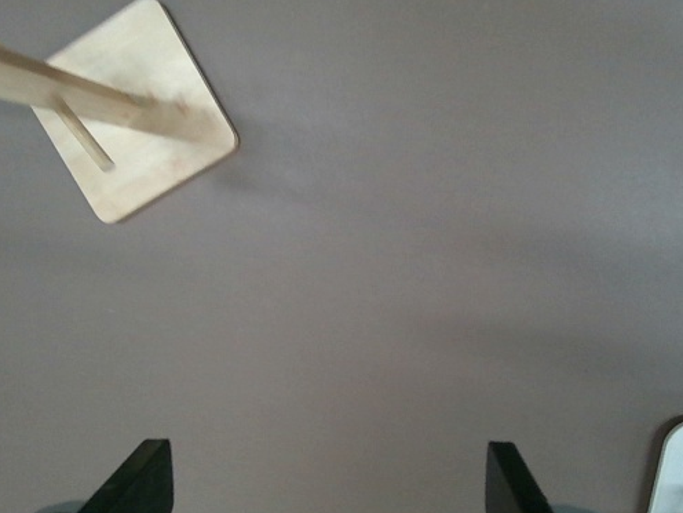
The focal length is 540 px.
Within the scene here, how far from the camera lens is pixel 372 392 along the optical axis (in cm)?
53.5

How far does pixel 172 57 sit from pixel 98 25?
0.084 m

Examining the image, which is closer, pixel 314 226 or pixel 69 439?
pixel 314 226

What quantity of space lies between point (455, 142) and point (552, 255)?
14.3cm

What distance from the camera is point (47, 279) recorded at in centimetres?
55.9

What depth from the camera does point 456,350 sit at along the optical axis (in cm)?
52.3

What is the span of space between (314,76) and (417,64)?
3.82 inches

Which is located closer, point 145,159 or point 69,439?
point 145,159

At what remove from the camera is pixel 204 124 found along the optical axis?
0.515 metres

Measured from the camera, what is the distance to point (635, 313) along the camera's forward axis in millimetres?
501

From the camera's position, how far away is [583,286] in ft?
1.650

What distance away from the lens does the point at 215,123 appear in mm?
514

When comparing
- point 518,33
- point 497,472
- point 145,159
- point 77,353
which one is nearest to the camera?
point 497,472

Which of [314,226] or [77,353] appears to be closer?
[314,226]

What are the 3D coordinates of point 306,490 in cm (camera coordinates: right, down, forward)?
(-3.7, 24.5, 55.4)

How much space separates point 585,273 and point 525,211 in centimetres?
8.4

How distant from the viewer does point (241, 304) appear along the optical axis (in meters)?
0.540

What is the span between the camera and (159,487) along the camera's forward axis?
0.470 feet

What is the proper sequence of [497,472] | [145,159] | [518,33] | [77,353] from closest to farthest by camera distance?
[497,472]
[518,33]
[145,159]
[77,353]

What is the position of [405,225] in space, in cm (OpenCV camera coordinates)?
(6.2, -3.0, 51.5)

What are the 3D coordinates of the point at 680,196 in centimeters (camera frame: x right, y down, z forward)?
(31.7, -5.6, 48.3)

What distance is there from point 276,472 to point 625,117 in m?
0.489

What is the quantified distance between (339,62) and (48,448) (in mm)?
505
